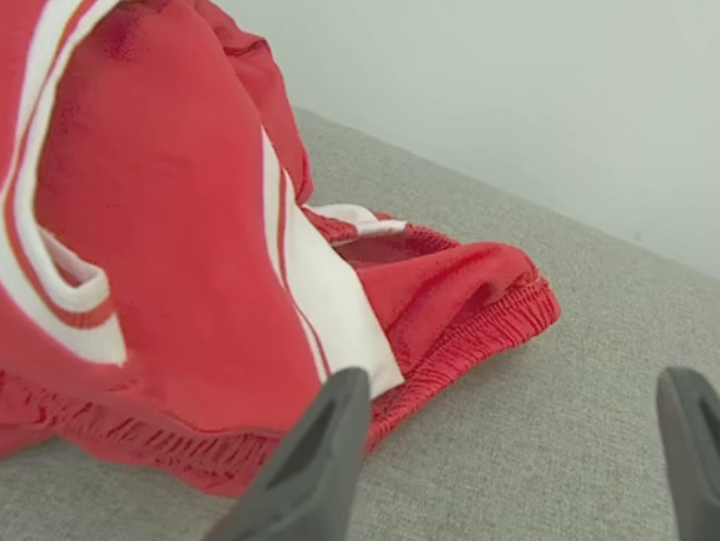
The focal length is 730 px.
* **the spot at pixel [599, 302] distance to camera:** 12.4 in
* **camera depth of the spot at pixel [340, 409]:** 3.8 in
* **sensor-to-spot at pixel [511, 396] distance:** 9.8 in
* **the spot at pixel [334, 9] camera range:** 22.2 in
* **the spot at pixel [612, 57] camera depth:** 20.3 in
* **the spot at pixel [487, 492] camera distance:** 8.4 in
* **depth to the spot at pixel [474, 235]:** 13.5 in
